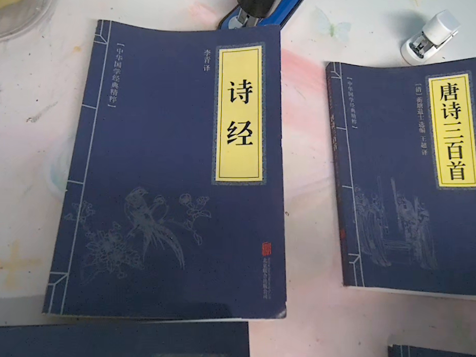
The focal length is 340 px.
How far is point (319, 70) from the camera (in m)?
0.301
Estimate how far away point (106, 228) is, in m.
0.193
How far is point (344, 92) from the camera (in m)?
0.288
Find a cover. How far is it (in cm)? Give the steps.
Pixel: (169, 245)
Edges: (70, 167), (282, 174)
Size in the image = sqrt((282 - 70)^2 + (174 - 167)^2) = 212 px
Real size: about 12.4 cm
Depth = focal length * real size / size in the image = 340 * 12.4 / 212 = 19.9 cm
